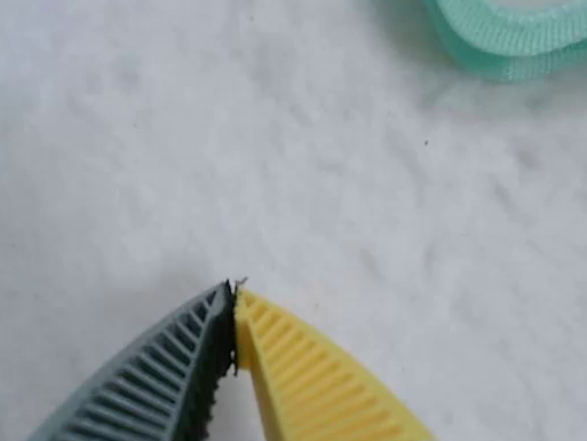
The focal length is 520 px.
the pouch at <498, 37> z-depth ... 12.6 centimeters
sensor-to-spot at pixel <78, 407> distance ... 8.5 centimeters
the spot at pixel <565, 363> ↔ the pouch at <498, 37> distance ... 8.0 centimeters
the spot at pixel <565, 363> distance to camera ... 12.8 centimeters
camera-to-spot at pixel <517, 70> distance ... 13.3 centimeters
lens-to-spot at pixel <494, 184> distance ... 13.6 centimeters
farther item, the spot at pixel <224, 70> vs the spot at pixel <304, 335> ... The spot at pixel <224, 70>
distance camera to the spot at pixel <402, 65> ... 14.5 centimeters
